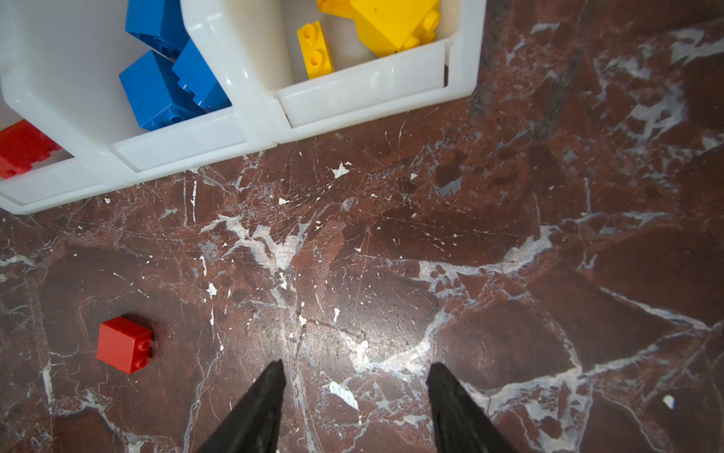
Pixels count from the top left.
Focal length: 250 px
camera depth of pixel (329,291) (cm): 19.3
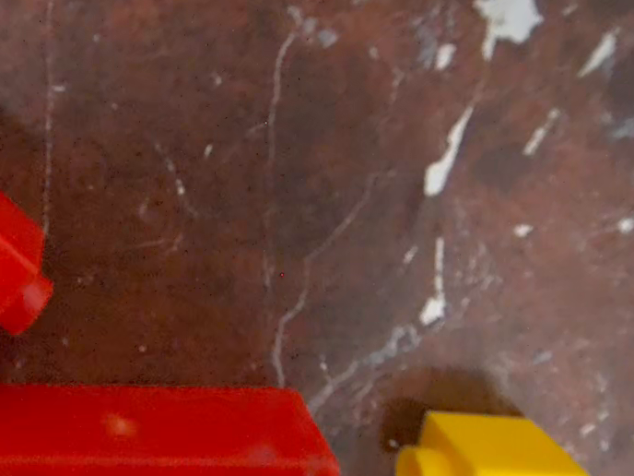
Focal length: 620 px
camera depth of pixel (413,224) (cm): 11.3
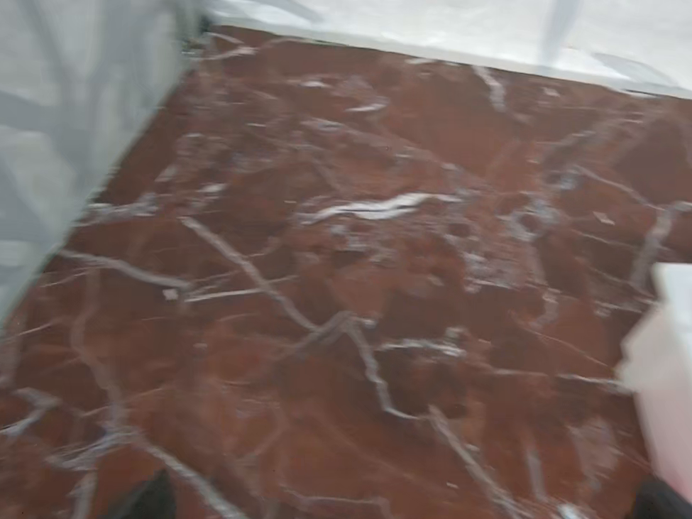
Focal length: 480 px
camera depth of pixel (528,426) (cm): 28.1
